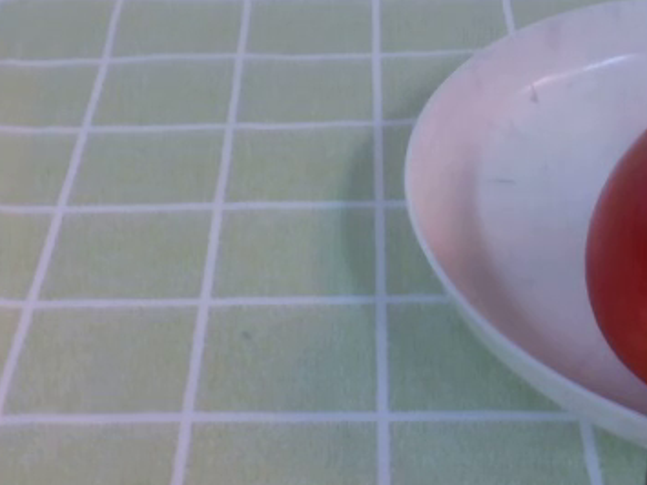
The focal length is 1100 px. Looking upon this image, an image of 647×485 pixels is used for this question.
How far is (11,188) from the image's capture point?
0.35 meters

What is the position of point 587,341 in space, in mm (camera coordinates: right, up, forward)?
(67, -25, 283)

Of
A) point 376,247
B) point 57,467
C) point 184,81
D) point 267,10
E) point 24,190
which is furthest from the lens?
point 267,10

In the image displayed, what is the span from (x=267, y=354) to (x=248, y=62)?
0.14m

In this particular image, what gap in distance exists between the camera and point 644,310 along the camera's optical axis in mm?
235

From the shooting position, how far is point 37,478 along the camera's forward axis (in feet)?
0.87

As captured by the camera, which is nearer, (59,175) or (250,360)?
(250,360)

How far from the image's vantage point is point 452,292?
273 millimetres

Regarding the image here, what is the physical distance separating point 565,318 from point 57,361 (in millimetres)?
134

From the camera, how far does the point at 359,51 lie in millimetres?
393

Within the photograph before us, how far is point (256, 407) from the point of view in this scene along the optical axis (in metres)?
0.28

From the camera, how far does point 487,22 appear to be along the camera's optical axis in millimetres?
403

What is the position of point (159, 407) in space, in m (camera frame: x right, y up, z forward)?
(-0.041, -0.042, 0.279)

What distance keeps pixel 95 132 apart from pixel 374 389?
0.14 m

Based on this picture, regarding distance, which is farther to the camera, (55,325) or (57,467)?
(55,325)

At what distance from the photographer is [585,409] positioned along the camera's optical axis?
0.832 ft

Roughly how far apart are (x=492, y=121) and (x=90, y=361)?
5.73 inches

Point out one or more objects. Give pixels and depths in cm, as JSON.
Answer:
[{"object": "white plate", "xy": [523, 163], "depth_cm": 33.7}]
